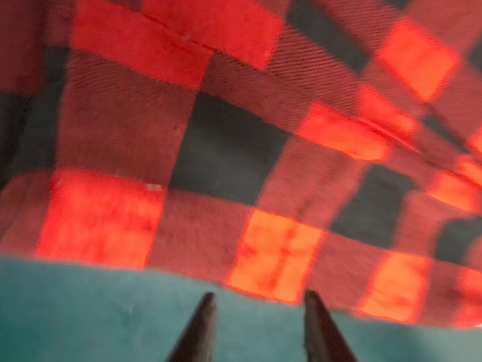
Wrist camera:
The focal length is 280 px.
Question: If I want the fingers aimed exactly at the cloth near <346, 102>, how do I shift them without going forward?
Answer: Right: 3.8cm, up: 5.2cm

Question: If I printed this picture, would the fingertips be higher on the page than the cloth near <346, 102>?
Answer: No

